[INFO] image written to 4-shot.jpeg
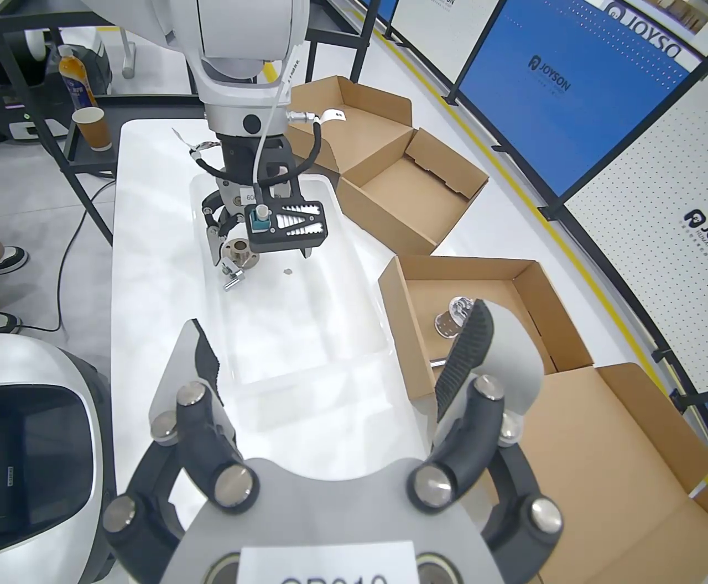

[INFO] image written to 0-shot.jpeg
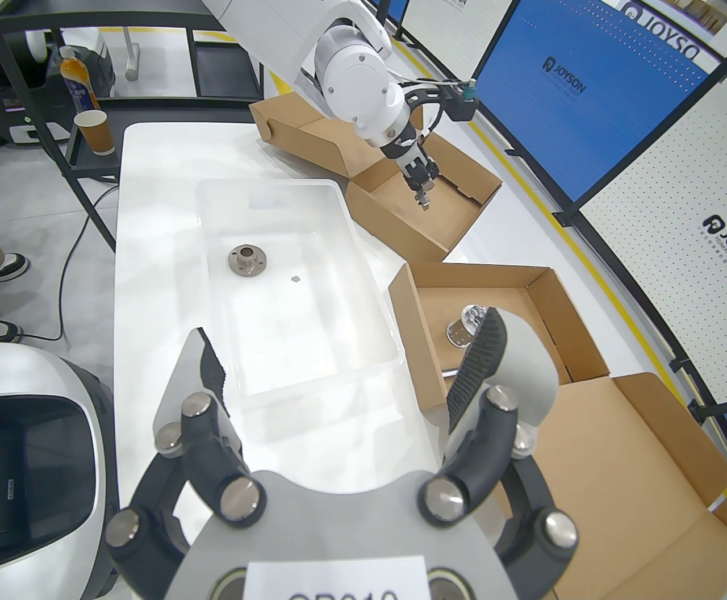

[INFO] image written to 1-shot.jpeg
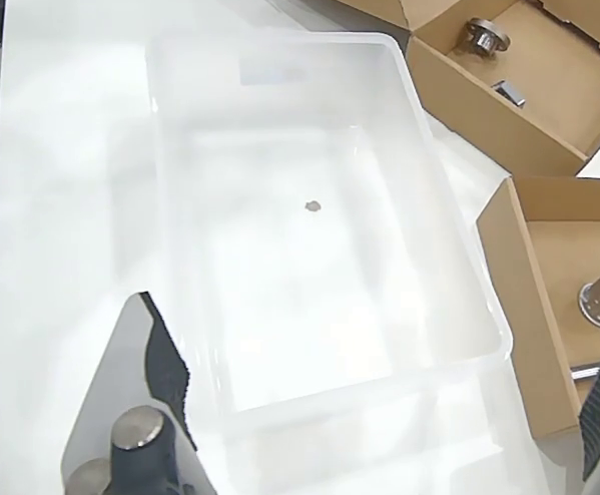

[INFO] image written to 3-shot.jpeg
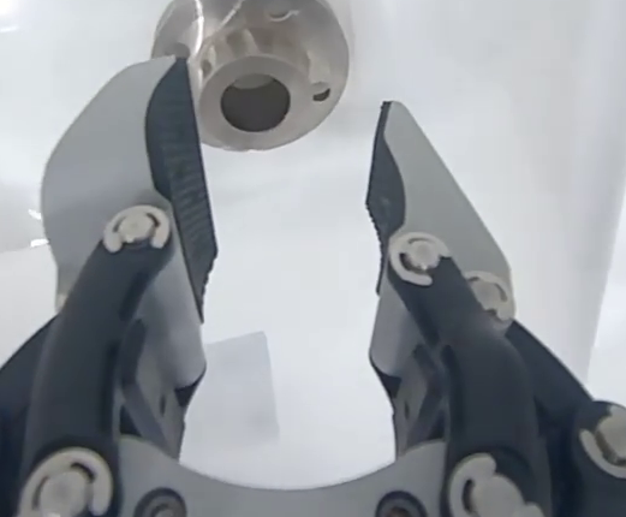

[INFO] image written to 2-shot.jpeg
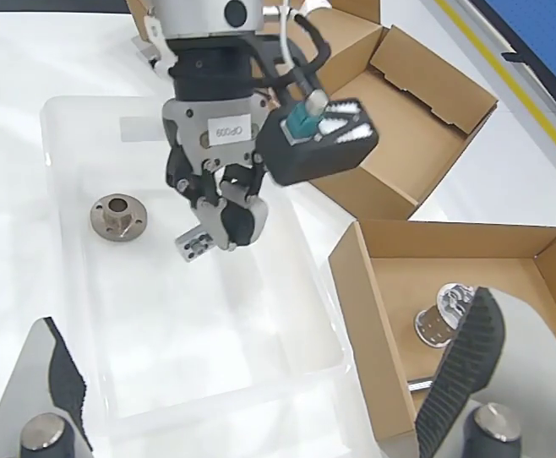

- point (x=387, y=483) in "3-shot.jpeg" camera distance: 7.1 cm
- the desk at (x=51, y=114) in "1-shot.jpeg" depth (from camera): 44.4 cm
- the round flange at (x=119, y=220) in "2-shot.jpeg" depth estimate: 39.5 cm
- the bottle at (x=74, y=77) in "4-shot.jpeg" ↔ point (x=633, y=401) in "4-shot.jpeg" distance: 142.4 cm
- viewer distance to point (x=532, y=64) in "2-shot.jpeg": 179.5 cm
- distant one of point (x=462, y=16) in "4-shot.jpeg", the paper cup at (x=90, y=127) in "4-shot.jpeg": point (x=462, y=16) in "4-shot.jpeg"
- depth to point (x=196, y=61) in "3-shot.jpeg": 13.8 cm
